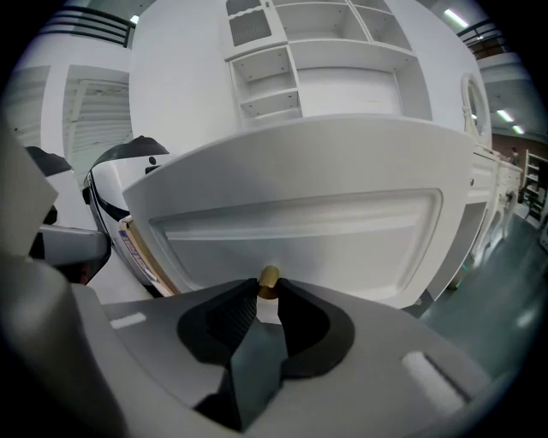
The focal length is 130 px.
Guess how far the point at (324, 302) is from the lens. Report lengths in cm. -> 6.1
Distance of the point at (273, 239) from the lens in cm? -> 9.4
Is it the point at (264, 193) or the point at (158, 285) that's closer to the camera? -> point at (264, 193)
